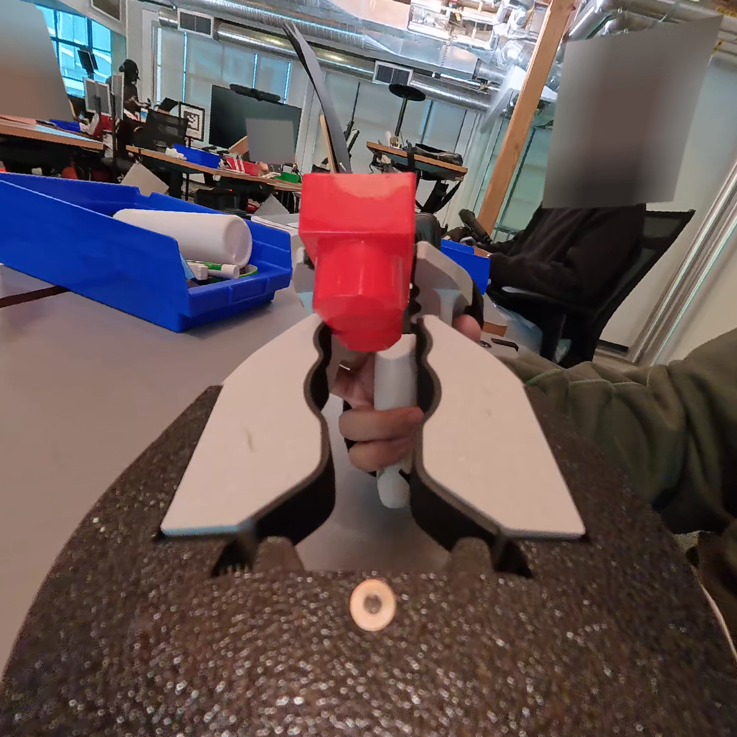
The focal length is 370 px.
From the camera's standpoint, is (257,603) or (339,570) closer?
(257,603)

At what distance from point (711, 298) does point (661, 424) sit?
3.834 meters

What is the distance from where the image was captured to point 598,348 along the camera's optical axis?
148.20 inches

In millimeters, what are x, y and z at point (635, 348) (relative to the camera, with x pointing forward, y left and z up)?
(3512, -2568, 205)

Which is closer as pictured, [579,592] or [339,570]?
[579,592]

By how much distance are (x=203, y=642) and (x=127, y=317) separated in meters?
0.440

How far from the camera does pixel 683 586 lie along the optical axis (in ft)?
0.182

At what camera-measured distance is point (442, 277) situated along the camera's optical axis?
14.2 cm

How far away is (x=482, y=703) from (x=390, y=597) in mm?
15

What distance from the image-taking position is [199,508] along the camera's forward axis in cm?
6.7

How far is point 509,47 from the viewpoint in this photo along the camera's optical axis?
12.831 feet

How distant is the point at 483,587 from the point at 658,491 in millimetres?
341

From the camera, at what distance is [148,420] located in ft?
0.897

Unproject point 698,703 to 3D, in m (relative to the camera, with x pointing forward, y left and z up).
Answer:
(0.045, -0.039, -0.039)

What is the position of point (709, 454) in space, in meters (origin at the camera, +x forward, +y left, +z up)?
(0.294, -0.271, -0.067)

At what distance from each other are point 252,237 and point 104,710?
57.0cm

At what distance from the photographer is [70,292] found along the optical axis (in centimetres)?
42.8

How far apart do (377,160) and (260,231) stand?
9.043ft

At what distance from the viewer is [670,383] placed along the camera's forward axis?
31.5cm

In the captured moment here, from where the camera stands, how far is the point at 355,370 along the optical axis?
0.222 meters
